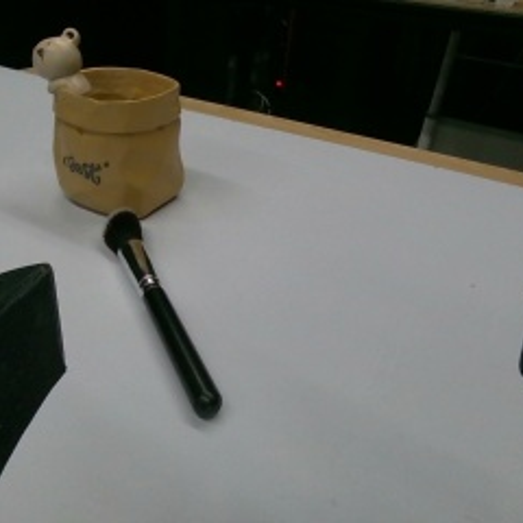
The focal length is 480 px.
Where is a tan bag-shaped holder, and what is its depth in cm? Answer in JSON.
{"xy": [118, 123], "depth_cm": 26.6}
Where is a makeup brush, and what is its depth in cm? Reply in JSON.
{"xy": [120, 229], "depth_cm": 26.7}
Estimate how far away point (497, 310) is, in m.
0.244
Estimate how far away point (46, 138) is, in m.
0.417
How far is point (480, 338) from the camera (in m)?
0.225
